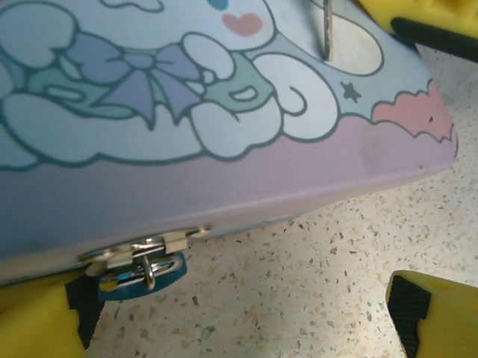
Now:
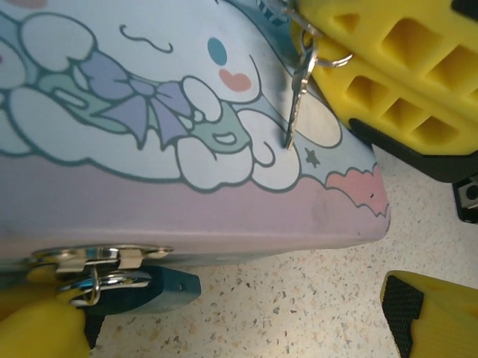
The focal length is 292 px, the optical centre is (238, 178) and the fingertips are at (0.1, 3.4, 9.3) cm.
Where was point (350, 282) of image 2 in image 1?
[418, 223]
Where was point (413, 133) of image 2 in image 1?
[476, 15]
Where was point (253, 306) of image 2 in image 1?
[308, 246]
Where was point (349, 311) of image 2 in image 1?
[418, 253]
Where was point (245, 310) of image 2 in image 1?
[300, 250]
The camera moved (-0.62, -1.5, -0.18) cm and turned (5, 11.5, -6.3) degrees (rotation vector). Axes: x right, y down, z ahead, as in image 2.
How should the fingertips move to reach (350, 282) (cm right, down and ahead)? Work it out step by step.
Same point in image 1: (418, 223)
Lens distortion: small
Without the rotation = (418, 223) rotated by (-5, -11.5, 6.3) degrees = (341, 259)
Shift in y = 259 - 282 = -23 px
Pixels from centre = 259 - 178 = 81 px
Depth = (focal length * move down - pixels from centre * move ahead) / shift = (292 * (-1.5) - 81 * (-0.18)) / (-23) = (-438 - (-14.58)) / (-23) = -423.42 / (-23) = 18.4 cm
Right of the camera = (x - centre x) * depth / focal length = (350 - 238) * 18.4 / 292 = 7.1 cm
Down from the camera = (y - centre y) * depth / focal length = (282 - 178) * 18.4 / 292 = 6.6 cm
Offset = (right, down, depth) - fingertips = (7.1, 6.6, 18.4) - (0.1, 3.4, 9.3) = (7.0, 3.2, 9.1) cm
Between the fingers? no
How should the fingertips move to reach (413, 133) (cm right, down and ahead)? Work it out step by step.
Same point in image 1: (476, 15)
Lens distortion: small
Without the rotation = (476, 15) rotated by (-5, -11.5, 6.3) degrees = (397, 84)
Shift in y = 84 - 133 = -49 px
Pixels from centre = 84 - 178 = -94 px
Depth = (focal length * move down - pixels from centre * move ahead) / shift = (292 * (-1.5) - (-94) * (-0.18)) / (-49) = (-438 - 16.92) / (-49) = -454.92 / (-49) = 9.3 cm
Right of the camera = (x - centre x) * depth / focal length = (413 - 238) * 9.3 / 292 = 5.6 cm
Down from the camera = (y - centre y) * depth / focal length = (133 - 178) * 9.3 / 292 = -1.4 cm
Offset = (right, down, depth) - fingertips = (5.6, -1.4, 9.3) - (0.1, 3.4, 9.3) = (5.5, -4.8, 0.0) cm
Between the fingers? no
